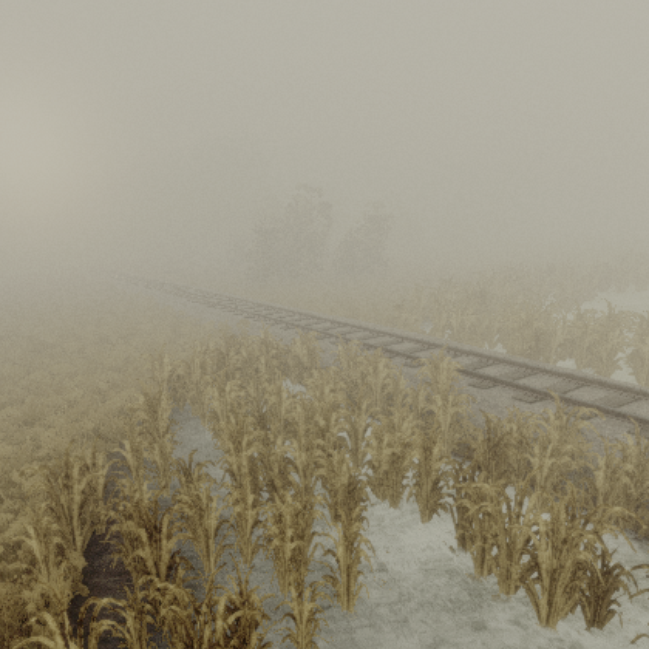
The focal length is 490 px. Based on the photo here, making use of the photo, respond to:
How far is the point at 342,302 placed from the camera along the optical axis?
27.3m

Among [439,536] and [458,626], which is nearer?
[458,626]

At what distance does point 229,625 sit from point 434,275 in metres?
34.0

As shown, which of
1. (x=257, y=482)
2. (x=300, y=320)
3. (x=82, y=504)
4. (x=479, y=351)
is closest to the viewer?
(x=82, y=504)

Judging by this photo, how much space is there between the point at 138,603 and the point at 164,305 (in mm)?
26993

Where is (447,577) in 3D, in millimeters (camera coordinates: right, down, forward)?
(1763, 3709, 7248)

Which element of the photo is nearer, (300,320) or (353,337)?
(353,337)

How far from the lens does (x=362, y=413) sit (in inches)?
399

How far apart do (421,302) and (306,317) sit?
5.07 meters

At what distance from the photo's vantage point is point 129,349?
19.1 metres

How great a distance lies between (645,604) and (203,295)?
28.8 m

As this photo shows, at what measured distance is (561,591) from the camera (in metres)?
6.05

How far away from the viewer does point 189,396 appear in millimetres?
12402

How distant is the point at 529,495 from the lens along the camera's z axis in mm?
8755

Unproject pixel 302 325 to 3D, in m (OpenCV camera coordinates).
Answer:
(-1.00, 0.09, 20.32)

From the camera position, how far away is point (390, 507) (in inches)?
346

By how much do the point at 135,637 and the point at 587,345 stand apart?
15.1 metres

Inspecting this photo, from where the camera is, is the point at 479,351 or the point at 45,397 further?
the point at 479,351

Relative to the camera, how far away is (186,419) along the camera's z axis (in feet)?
43.0

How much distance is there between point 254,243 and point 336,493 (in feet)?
105

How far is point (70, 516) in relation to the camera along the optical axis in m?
7.01

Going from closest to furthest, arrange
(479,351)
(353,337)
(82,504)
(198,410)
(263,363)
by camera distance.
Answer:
(82,504), (198,410), (263,363), (479,351), (353,337)
